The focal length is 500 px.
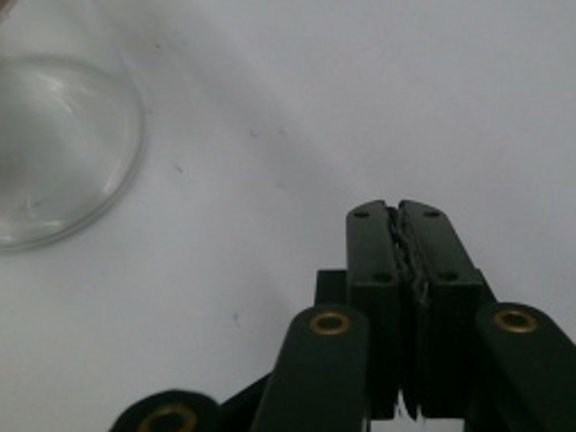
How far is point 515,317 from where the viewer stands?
2.62 inches

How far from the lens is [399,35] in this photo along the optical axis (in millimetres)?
191

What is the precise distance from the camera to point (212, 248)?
0.525 feet

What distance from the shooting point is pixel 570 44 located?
18.9 cm

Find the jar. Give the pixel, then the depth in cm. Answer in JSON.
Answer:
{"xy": [5, 162], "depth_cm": 17.2}

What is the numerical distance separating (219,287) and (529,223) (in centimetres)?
10.4

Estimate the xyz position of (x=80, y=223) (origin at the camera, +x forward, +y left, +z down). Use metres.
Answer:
(0.164, 0.064, 0.002)

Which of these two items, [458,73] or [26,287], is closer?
[26,287]

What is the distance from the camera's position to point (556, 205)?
0.163 meters

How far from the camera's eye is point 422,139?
17.3cm

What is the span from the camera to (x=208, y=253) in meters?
0.159

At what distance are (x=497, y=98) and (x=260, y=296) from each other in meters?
0.114

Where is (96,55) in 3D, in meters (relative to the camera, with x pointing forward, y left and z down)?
(0.188, 0.069, -0.059)

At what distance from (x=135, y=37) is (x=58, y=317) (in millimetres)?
104

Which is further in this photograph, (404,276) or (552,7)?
(552,7)

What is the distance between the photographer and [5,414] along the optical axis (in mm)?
144

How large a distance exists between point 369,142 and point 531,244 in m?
0.065

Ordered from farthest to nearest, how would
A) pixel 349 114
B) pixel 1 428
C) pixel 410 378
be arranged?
1. pixel 349 114
2. pixel 1 428
3. pixel 410 378
